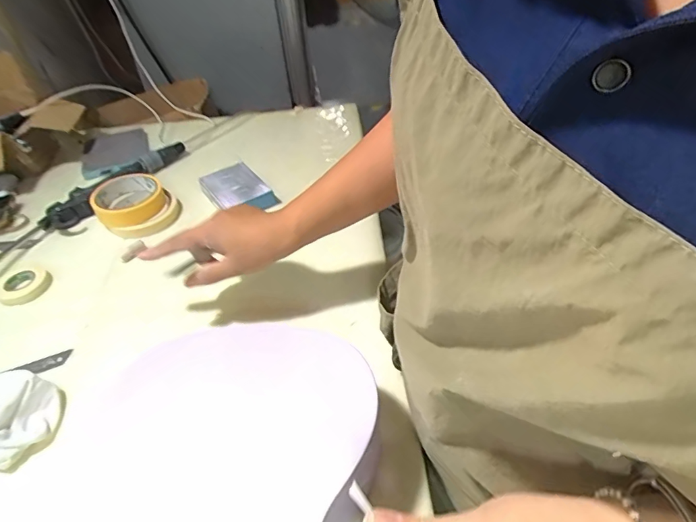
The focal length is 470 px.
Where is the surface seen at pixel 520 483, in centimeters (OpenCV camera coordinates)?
(9.5, 12.2, 26.1)

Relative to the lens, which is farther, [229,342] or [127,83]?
[127,83]

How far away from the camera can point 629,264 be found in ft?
0.439

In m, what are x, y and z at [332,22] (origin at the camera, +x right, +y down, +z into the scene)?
(-0.083, -1.302, 2.587)

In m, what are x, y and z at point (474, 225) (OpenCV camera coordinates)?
(0.047, -0.013, 0.177)

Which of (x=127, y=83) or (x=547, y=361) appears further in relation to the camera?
(x=127, y=83)

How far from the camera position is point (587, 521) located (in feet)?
0.656

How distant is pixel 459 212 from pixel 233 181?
0.515 meters

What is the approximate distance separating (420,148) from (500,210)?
0.049 m

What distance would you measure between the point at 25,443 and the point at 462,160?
0.431 meters

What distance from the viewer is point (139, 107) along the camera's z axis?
101.9cm

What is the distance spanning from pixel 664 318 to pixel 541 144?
61mm

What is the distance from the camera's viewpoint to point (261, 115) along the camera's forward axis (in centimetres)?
83.2

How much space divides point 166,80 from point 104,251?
0.438 metres

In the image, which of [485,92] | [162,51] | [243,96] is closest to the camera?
[485,92]

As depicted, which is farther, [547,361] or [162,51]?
[162,51]

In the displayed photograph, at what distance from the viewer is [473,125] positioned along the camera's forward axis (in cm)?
17.2

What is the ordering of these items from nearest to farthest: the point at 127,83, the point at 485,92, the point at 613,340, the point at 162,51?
the point at 613,340, the point at 485,92, the point at 162,51, the point at 127,83

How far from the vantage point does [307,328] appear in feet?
1.615

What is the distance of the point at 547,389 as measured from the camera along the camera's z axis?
171mm

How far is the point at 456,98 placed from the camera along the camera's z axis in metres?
0.178

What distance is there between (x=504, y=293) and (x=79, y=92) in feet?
2.668

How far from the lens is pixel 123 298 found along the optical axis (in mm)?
540
